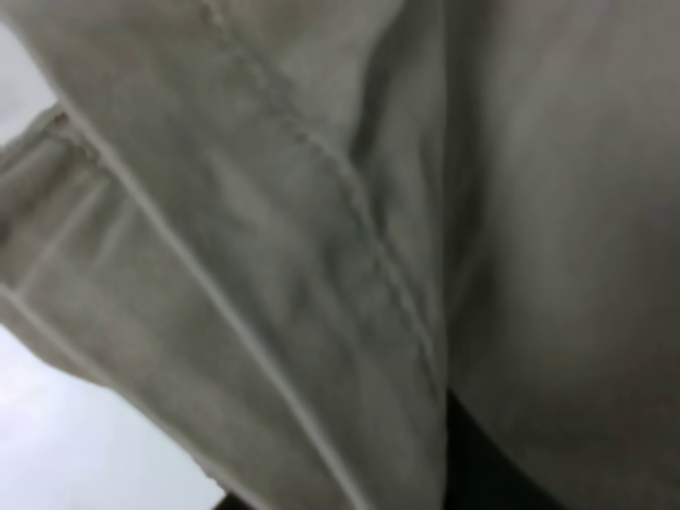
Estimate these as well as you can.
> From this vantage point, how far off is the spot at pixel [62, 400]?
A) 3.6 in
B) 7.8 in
B)
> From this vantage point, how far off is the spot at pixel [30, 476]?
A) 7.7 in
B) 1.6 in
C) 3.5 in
A)
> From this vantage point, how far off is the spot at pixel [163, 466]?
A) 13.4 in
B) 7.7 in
B)
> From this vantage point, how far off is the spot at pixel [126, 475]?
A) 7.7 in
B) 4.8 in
A)
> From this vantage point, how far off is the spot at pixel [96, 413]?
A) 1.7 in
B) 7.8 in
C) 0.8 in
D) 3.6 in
B)
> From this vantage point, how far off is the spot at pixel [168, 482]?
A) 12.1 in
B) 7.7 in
B)
